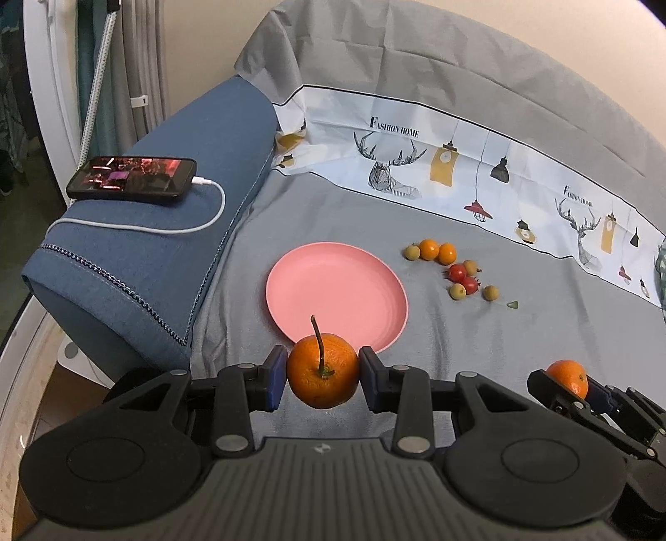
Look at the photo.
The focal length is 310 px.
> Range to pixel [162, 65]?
73.2 centimeters
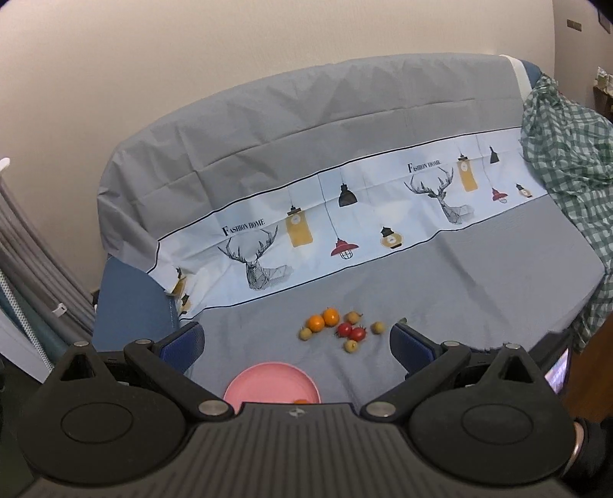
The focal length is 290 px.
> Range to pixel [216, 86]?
67.4 centimeters
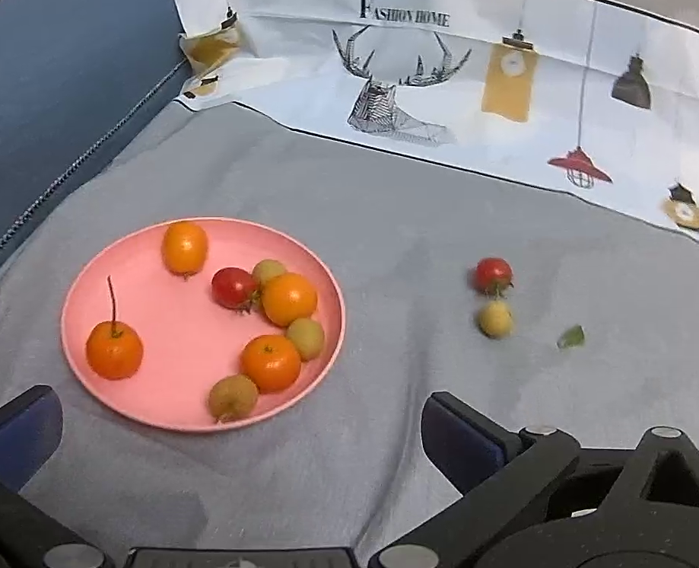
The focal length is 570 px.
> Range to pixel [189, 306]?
41.0 centimeters
